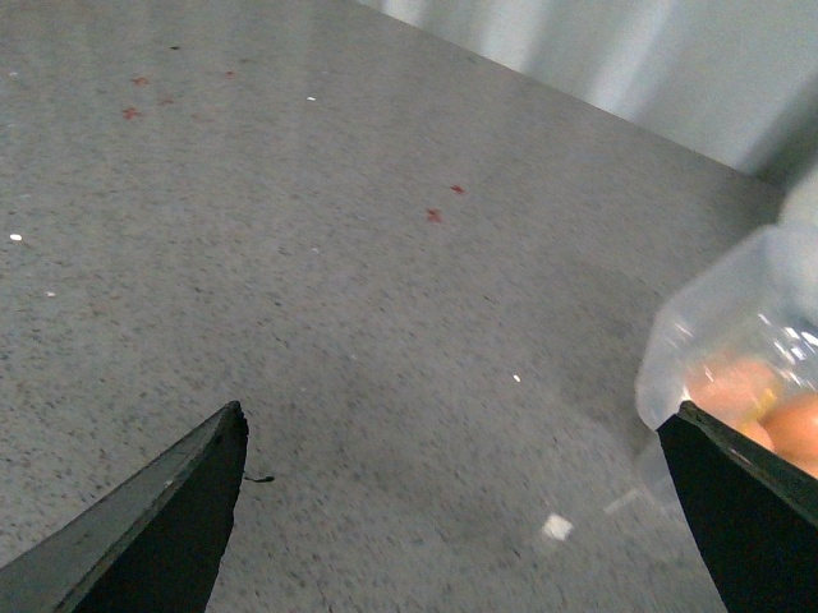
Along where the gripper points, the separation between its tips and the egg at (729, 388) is 13 cm.
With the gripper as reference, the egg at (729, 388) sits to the right.
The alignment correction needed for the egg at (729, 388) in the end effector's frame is 16 cm to the right and 10 cm down.
